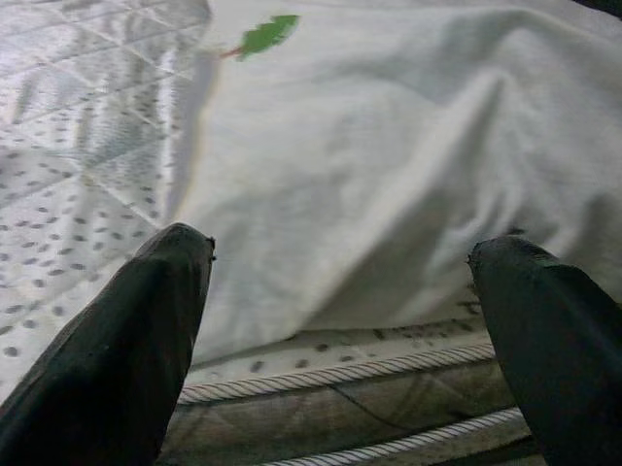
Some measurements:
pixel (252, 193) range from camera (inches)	9
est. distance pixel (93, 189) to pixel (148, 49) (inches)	12
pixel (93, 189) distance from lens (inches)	13
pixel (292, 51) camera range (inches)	9
